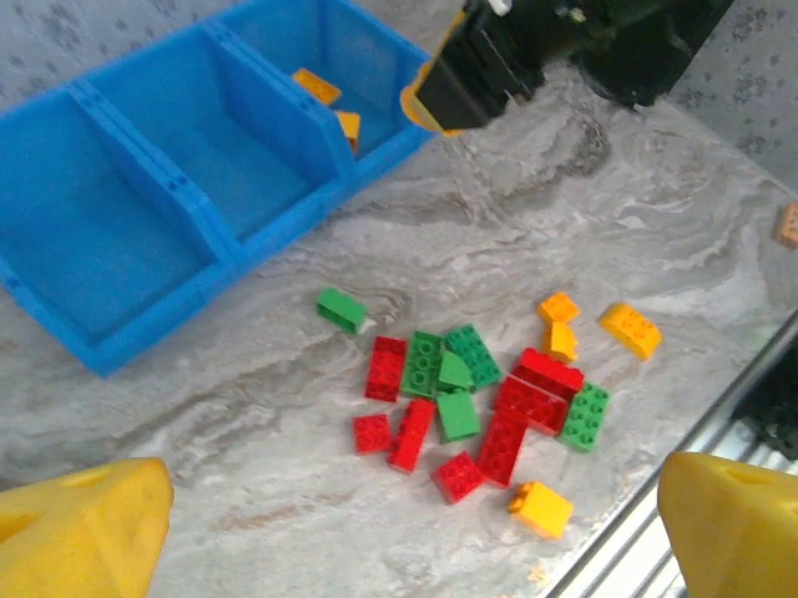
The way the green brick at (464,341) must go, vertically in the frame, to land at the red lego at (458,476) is down.
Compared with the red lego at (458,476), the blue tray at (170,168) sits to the left in the photo.
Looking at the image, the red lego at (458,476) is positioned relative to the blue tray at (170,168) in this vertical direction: down.
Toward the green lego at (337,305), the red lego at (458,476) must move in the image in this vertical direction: up.
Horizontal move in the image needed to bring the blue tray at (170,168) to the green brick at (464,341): right.
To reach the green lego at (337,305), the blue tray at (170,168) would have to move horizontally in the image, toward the right.
